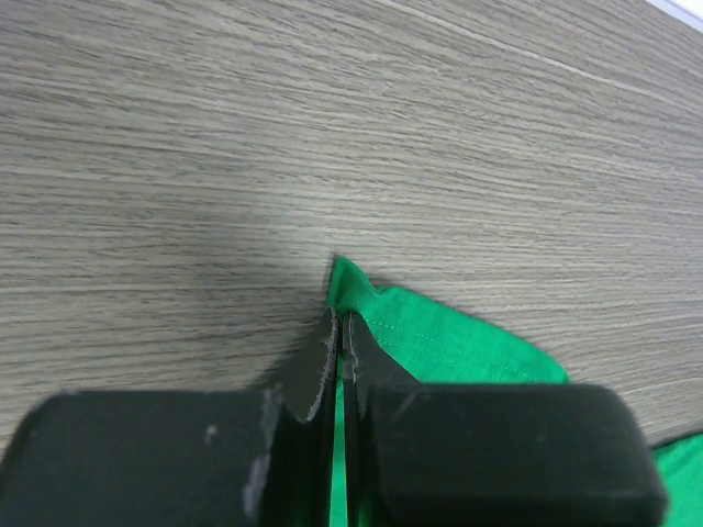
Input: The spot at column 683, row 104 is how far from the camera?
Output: About 22.7 centimeters
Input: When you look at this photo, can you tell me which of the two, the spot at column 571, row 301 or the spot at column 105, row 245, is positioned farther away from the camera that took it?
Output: The spot at column 571, row 301
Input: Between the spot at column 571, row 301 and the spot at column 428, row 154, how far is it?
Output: About 11.2 centimeters
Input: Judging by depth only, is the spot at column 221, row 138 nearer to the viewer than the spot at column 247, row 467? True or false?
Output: False
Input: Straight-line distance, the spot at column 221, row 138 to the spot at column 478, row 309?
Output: About 12.2 centimeters
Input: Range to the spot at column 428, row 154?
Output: About 16.0 centimeters
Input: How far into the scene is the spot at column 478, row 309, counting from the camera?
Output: About 18.3 centimeters
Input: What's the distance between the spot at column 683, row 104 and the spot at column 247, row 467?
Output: About 28.6 centimeters
